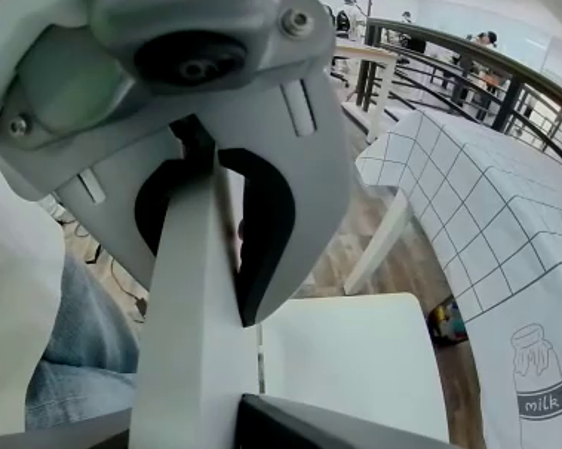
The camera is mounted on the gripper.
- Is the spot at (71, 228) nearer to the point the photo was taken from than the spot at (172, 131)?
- No
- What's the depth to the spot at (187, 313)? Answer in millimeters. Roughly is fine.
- Roughly 58 millimetres
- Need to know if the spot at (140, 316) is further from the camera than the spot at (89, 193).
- Yes
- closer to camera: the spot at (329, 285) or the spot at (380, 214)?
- The spot at (329, 285)
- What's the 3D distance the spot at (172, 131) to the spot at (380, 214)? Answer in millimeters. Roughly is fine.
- Roughly 1420 millimetres
